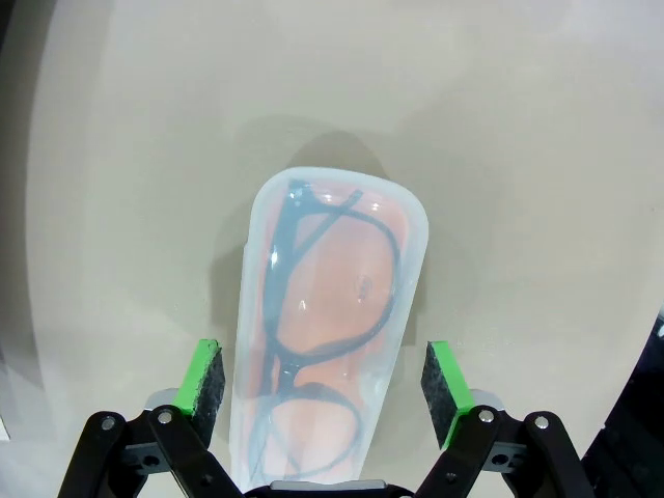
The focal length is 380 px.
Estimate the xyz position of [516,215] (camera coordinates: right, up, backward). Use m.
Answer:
(0.079, 0.018, -0.149)

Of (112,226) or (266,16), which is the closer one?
(266,16)

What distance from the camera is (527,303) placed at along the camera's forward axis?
0.16m

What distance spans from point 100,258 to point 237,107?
9.3 cm

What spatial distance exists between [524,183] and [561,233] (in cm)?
3.2

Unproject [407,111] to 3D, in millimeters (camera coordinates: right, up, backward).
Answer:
(29, 56, -137)

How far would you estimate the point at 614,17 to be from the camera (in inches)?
4.78

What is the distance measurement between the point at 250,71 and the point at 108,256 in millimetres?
103

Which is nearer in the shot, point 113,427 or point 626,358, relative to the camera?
point 113,427

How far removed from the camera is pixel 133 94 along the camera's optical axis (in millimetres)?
132

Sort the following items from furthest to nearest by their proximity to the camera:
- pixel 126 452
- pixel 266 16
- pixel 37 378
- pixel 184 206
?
1. pixel 37 378
2. pixel 184 206
3. pixel 266 16
4. pixel 126 452

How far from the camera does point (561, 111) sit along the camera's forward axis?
5.37 inches

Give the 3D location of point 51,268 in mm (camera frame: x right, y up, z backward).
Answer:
(-141, -6, -152)

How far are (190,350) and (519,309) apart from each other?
0.16 metres

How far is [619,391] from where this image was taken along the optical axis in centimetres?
18.1

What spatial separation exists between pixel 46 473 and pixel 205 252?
25.4 cm

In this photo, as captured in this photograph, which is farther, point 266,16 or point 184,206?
point 184,206

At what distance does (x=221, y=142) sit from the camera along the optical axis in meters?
0.14

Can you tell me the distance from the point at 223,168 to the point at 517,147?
0.398 feet

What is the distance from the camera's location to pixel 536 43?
0.13 metres

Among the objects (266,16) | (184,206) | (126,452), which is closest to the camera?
(126,452)

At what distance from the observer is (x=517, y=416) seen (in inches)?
7.09

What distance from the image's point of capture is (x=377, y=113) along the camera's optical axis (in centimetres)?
13.7
